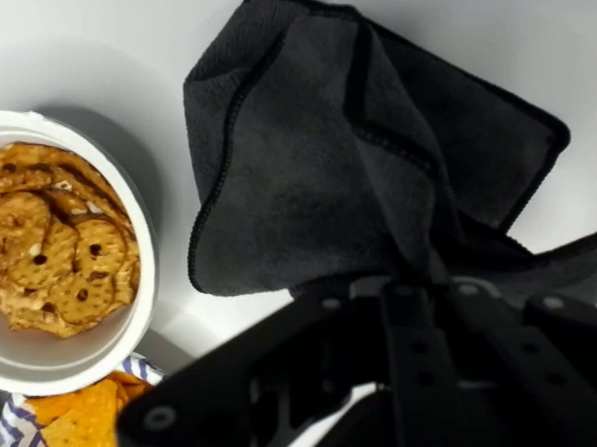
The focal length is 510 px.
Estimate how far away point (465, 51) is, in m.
0.28
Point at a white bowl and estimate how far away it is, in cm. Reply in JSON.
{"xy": [24, 362], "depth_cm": 29.6}
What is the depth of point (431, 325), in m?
0.11
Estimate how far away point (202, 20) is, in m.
0.30
